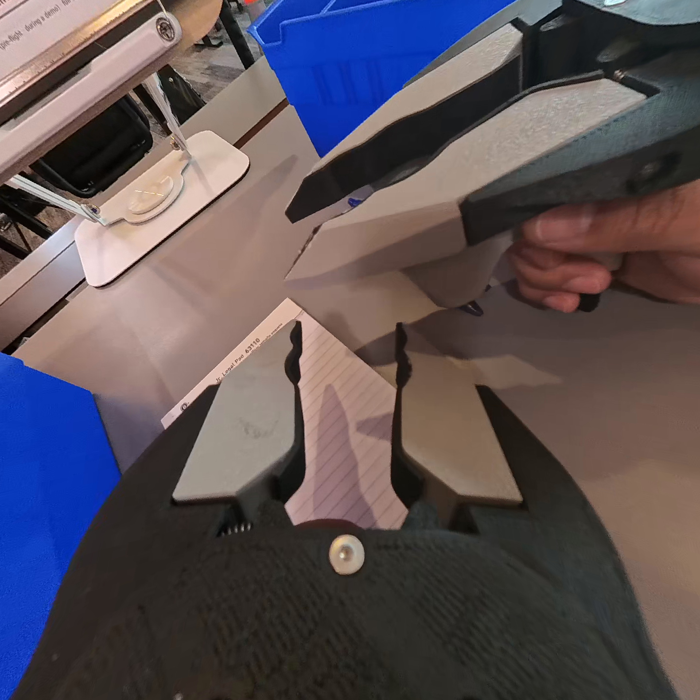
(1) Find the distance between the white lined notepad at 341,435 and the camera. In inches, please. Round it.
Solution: The white lined notepad at 341,435 has a depth from the camera of 7 inches.
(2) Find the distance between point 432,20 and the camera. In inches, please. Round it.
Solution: Point 432,20 has a depth from the camera of 6 inches.
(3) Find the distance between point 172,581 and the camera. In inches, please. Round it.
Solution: Point 172,581 has a depth from the camera of 2 inches.
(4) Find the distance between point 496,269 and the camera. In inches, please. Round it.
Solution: Point 496,269 has a depth from the camera of 7 inches.
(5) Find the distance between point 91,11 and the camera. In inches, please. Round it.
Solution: Point 91,11 has a depth from the camera of 8 inches.
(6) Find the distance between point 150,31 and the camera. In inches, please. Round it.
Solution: Point 150,31 has a depth from the camera of 8 inches.
